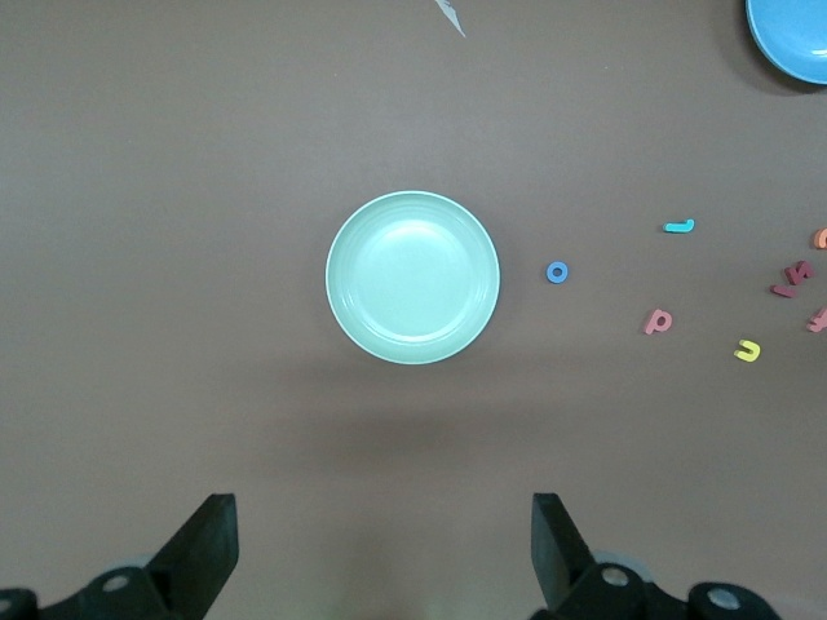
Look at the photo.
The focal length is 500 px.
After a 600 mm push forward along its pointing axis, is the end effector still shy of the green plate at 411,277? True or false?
false

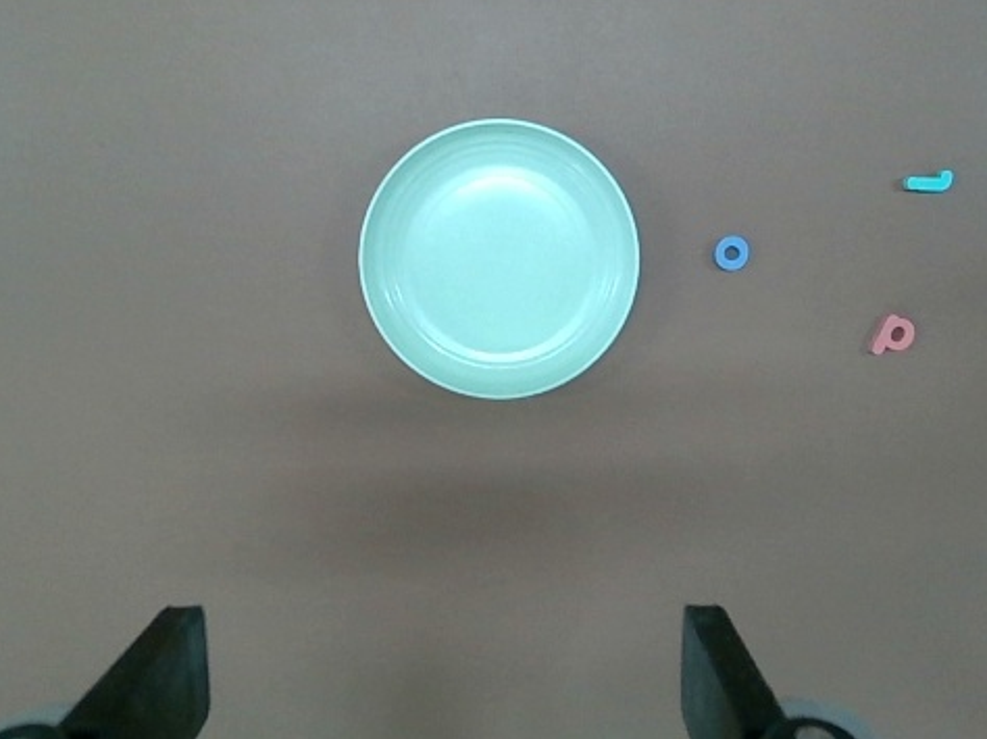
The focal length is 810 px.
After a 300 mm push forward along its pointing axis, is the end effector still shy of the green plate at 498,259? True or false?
true

